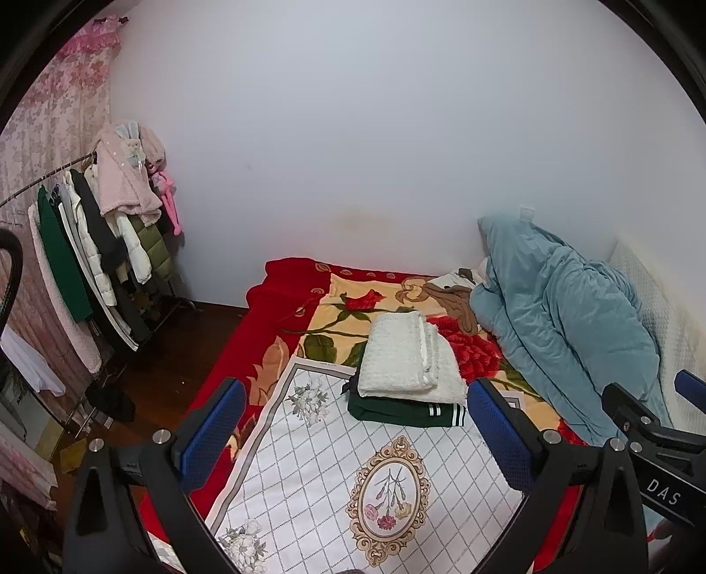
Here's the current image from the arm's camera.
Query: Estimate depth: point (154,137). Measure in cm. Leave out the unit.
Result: 104.8
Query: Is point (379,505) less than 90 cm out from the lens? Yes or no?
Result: yes
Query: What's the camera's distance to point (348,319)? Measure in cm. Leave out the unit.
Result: 111.0
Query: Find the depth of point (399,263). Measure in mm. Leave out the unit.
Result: 1377
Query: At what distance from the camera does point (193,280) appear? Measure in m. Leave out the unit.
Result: 1.720
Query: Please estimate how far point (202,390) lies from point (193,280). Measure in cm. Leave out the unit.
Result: 121.9
